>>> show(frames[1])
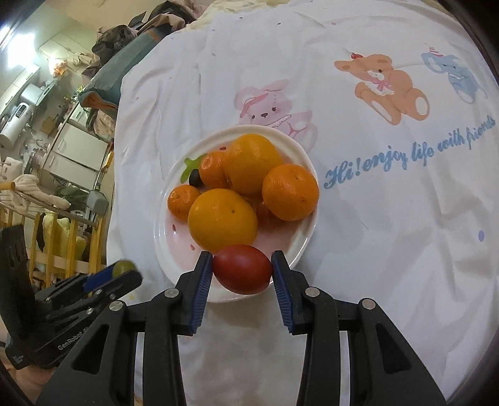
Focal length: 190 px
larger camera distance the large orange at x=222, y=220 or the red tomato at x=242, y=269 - The large orange.
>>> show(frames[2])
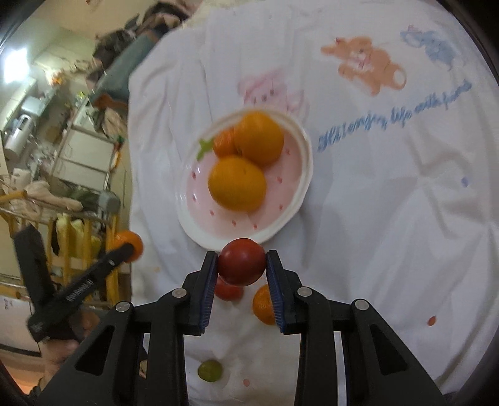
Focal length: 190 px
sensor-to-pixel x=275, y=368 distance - 14.9 centimetres.
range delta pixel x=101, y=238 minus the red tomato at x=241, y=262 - 144.4 centimetres.
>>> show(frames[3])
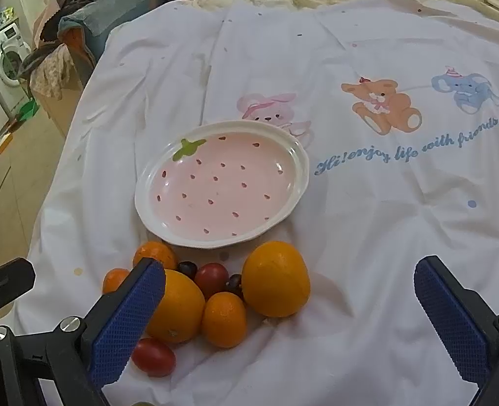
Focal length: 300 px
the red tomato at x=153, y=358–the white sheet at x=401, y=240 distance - 23.6 centimetres.
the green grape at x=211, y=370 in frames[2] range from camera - 16.9 centimetres.
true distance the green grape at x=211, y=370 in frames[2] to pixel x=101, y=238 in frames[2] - 197.5 centimetres.
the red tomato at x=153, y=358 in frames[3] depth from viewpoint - 20.8 centimetres.
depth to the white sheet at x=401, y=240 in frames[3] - 25.3 centimetres.
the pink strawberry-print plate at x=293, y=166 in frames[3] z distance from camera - 33.7 centimetres.
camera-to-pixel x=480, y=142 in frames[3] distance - 29.0 centimetres.
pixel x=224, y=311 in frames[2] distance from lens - 21.2 centimetres.
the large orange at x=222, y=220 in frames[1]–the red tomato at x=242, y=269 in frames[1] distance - 5.7 centimetres.
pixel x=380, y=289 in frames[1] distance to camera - 10.9 centimetres.
